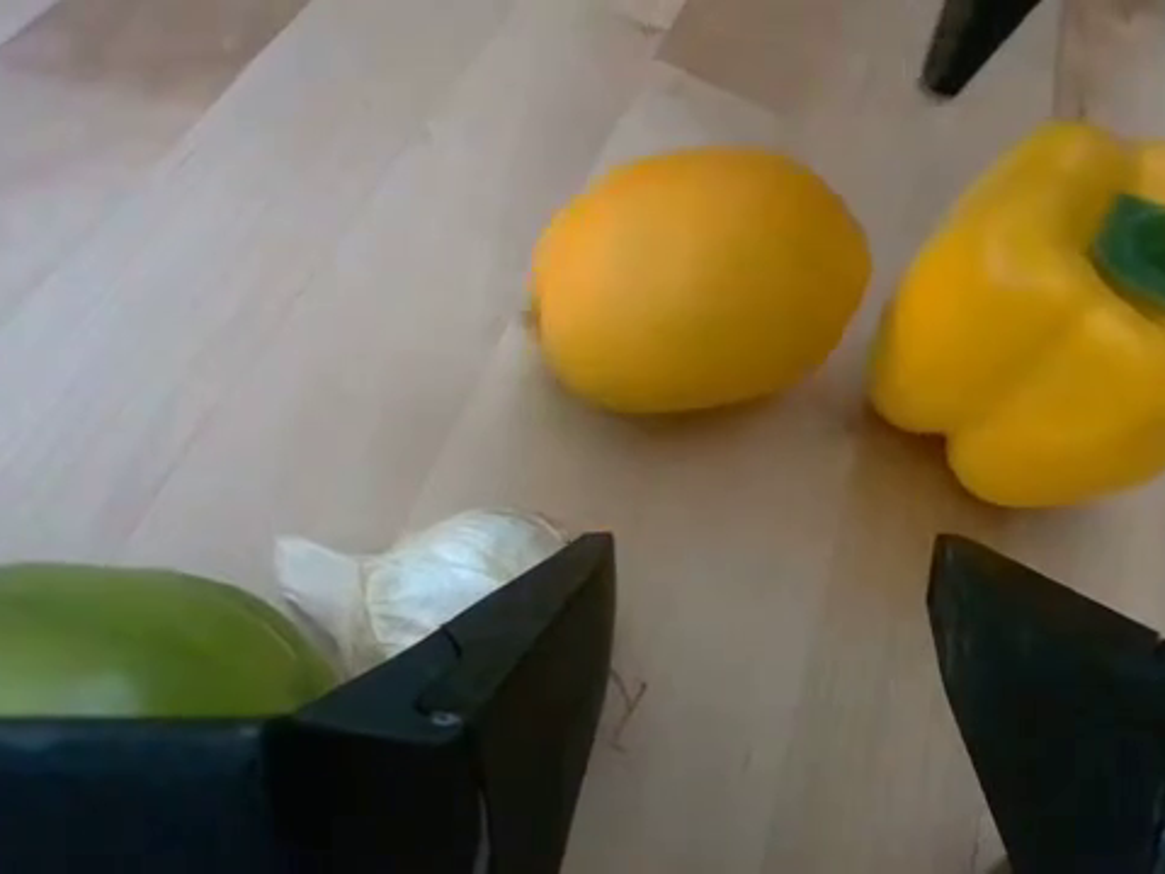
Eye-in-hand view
Could you tell me the width of the lemon? [cm] Digits only.
=> 7.5
From the lemon seen at (700, 273), how far is the white garlic bulb seen at (433, 571)? [cm] Digits only.
=> 7.5
I'm trying to figure out if the white garlic bulb or the yellow pepper is closer to the camera. Which?
=> white garlic bulb
